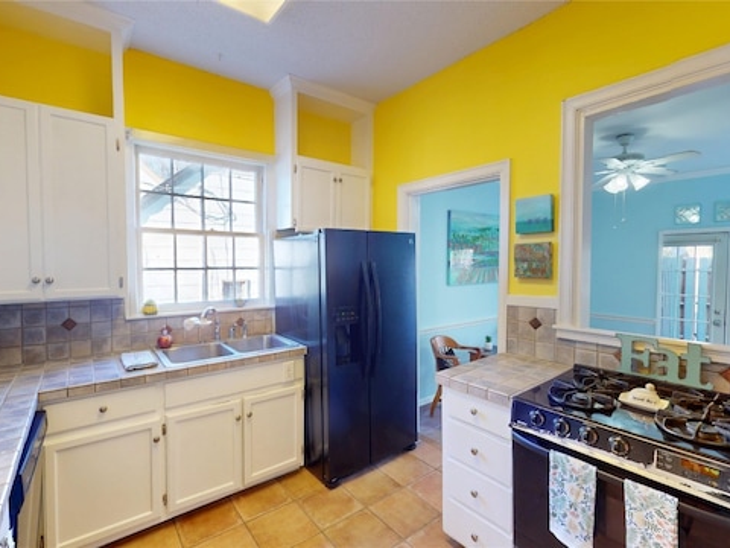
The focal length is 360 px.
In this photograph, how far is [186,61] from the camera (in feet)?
8.03

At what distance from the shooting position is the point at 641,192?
4.46 metres

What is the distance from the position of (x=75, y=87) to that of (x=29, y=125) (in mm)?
537

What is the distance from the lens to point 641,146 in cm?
349

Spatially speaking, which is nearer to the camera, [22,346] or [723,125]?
[22,346]

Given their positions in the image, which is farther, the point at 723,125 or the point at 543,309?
the point at 723,125

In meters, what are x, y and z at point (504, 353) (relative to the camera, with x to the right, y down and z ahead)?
(0.85, 0.49, 2.22)

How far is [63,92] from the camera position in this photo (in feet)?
6.83

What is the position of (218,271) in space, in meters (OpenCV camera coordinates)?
(-1.14, -0.02, 2.72)

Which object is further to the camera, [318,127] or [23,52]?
[318,127]

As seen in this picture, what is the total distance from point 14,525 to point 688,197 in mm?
5951

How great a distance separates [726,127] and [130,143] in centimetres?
456

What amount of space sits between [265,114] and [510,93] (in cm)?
182

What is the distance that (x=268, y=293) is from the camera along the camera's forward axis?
9.62ft

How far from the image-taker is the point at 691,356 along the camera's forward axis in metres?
1.54

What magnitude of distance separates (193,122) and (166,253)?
0.96 meters

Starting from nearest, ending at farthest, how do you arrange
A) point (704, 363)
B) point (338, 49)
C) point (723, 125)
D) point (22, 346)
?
point (704, 363) → point (22, 346) → point (338, 49) → point (723, 125)

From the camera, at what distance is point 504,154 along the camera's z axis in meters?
2.28

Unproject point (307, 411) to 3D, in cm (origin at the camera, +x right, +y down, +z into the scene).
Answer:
(-40, 95, 247)

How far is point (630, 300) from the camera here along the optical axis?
4.47 m

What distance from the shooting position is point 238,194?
9.27ft

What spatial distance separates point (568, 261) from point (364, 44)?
1.82m

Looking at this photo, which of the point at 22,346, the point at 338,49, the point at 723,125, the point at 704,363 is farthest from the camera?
the point at 723,125
